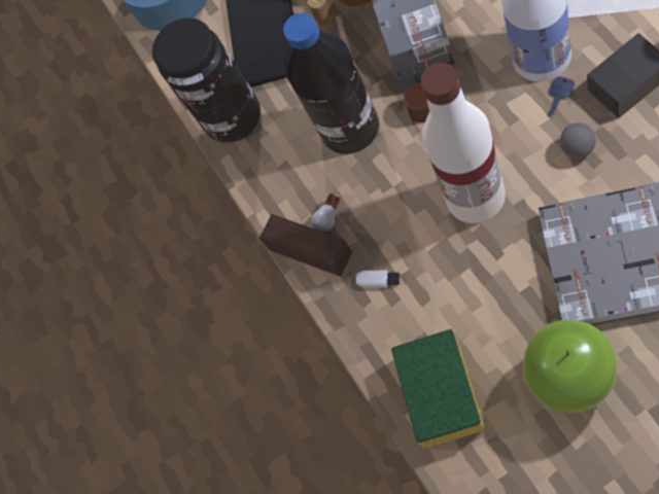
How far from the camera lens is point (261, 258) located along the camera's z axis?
203.9 centimetres

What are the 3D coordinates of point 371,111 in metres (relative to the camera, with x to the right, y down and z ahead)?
(0.043, -0.139, 1.070)

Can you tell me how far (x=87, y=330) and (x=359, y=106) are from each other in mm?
1197

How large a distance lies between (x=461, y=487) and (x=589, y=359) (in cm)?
17.0

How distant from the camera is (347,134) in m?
1.063

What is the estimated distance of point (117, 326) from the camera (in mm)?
2064

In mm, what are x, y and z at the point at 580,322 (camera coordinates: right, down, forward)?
(221, 67, 913)

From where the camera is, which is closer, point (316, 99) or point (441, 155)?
point (441, 155)

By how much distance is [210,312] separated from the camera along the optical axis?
79.68 inches

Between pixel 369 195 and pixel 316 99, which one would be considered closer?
pixel 316 99

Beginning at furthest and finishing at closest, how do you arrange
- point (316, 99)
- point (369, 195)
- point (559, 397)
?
point (369, 195), point (316, 99), point (559, 397)

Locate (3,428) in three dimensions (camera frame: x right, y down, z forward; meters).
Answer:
(-0.631, 0.352, 2.045)

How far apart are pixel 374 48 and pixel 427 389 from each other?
398 mm

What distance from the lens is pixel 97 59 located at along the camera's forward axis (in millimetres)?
2324

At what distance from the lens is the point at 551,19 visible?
0.979 metres

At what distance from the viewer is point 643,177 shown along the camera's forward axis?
39.75 inches

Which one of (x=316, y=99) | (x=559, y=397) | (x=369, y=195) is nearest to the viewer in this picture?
(x=559, y=397)

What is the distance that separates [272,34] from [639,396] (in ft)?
1.844

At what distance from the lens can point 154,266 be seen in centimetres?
209.3

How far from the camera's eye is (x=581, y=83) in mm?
1064

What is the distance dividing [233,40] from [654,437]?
0.625 m

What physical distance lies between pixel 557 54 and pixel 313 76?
254 millimetres

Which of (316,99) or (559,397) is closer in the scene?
(559,397)
